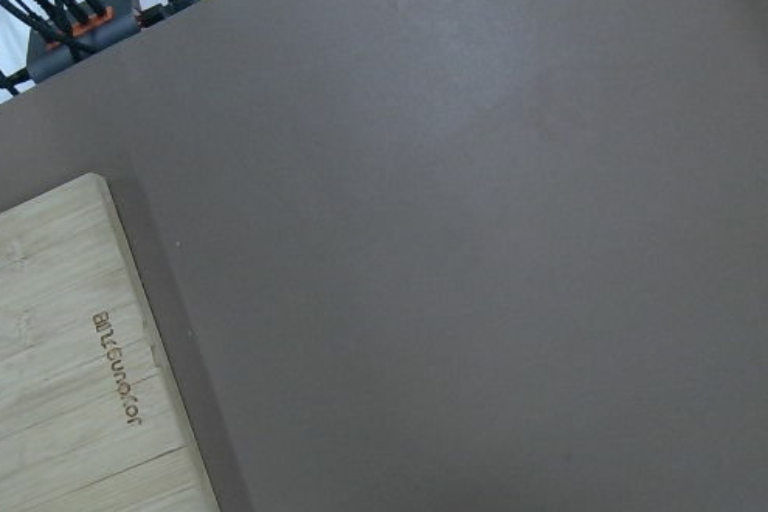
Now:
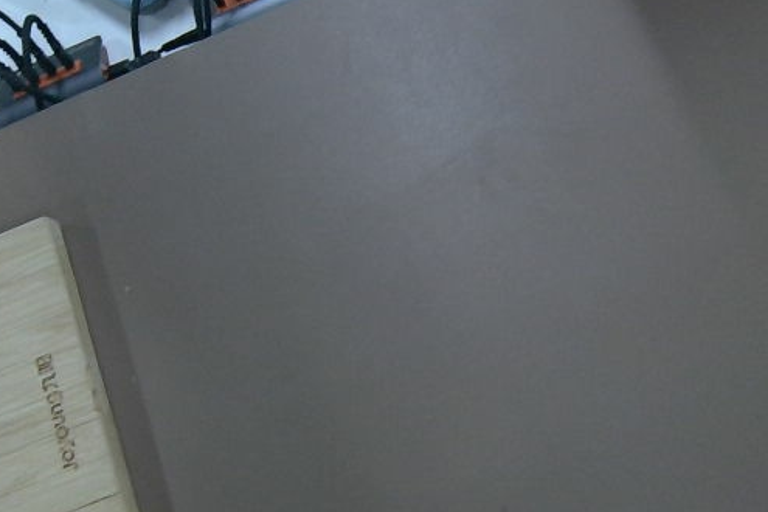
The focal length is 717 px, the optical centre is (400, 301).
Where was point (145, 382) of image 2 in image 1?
[201, 337]
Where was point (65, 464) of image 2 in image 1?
[129, 419]
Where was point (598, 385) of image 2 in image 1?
[661, 330]
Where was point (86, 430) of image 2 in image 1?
[147, 386]
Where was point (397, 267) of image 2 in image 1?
[452, 214]
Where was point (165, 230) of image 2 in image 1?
[212, 182]
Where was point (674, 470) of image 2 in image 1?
[740, 415]
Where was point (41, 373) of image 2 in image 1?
[99, 330]
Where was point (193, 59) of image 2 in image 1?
[229, 3]
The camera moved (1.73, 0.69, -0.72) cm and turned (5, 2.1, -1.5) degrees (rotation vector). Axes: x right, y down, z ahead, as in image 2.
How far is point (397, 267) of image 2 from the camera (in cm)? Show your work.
Match in image 1: (452, 214)
Lens distortion: small
Without the rotation = (452, 214) rotated by (-5, -2.1, 1.5) degrees = (427, 278)
Disparity in x = 427 − 397 = 30 px
Pixels from centre = 427 − 400 = 27 px
Depth = (focal length × move right − pixels from centre × move ahead) / disparity = (717 × 1.73 − 27 × (-0.72)) / 30 = (1240.41 − (-19.44)) / 30 = 1259.85 / 30 = 42.0 cm
